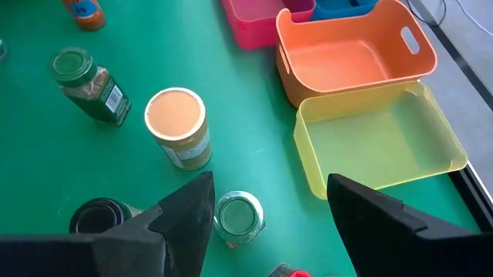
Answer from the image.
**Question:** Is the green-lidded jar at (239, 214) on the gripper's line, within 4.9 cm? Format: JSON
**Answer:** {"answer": false}

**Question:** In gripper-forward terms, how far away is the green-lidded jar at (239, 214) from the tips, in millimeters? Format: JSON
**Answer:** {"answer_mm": 83}

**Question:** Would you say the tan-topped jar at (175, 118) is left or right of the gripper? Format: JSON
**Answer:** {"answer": "left"}

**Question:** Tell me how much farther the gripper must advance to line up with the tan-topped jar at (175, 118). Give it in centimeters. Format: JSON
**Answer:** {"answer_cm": 13.7}

